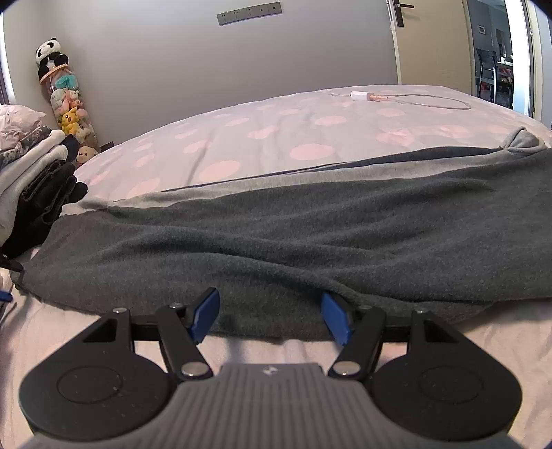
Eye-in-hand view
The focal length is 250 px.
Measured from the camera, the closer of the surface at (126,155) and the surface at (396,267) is the surface at (396,267).
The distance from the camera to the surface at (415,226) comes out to 17.0 centimetres.
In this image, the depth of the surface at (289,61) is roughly 143.6 centimetres.
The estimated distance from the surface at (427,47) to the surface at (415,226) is 196.2 centimetres.
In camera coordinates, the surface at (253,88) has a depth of 153.7 centimetres.
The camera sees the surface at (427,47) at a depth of 122.5 centimetres.
